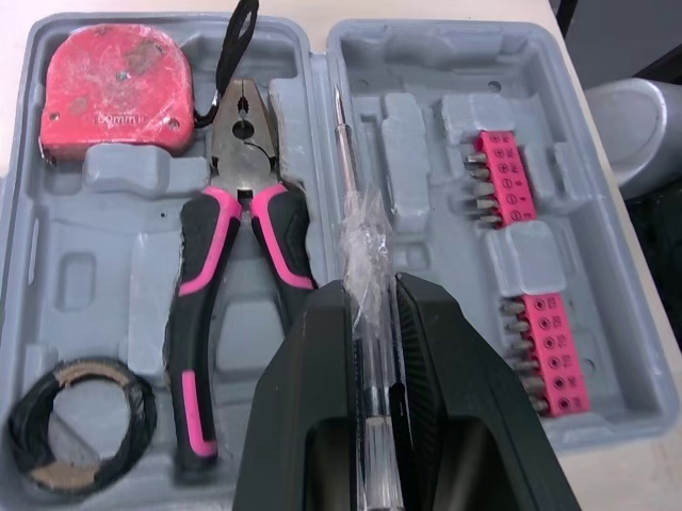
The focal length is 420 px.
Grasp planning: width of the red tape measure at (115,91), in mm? About 58 mm.
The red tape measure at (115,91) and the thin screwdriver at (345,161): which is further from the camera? The red tape measure.
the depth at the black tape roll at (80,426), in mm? About 145 mm.
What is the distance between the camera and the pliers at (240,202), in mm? About 172 mm.
